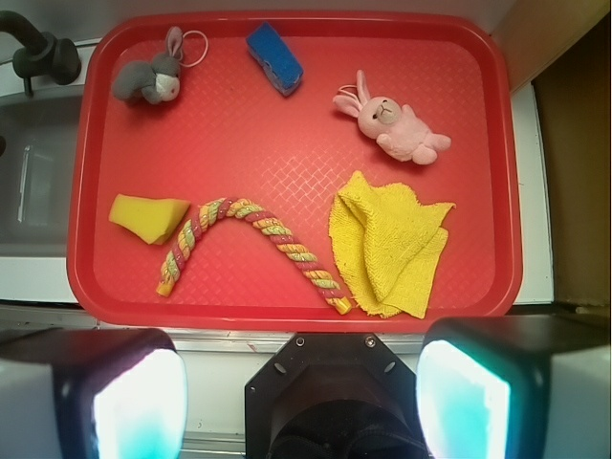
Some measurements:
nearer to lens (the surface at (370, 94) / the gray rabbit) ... the gray rabbit
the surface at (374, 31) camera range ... 12.2in
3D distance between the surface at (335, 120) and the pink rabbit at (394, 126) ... 2.3in
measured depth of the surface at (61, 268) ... 12.2in
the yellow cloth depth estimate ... 11.1in
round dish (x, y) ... no round dish in this image
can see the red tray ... yes
